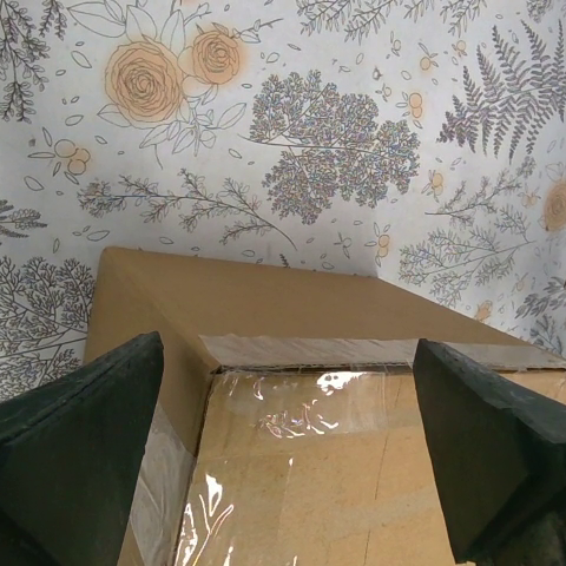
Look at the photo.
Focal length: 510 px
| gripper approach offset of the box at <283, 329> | 27mm |
